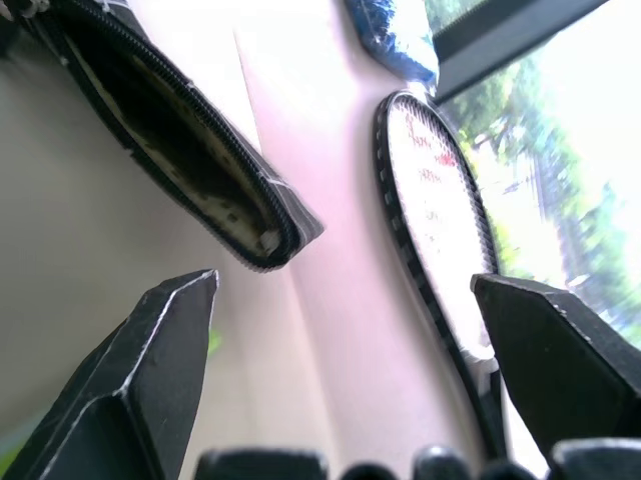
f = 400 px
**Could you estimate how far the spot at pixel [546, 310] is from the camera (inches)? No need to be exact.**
3 inches.

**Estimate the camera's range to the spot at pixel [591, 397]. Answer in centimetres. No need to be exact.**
6 centimetres.

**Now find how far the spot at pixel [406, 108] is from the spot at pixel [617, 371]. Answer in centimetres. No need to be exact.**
37 centimetres.

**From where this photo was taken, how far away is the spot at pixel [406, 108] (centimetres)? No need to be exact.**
40 centimetres.

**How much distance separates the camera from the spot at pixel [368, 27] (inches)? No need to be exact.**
15 inches.

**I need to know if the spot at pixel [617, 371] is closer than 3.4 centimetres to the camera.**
Nope.

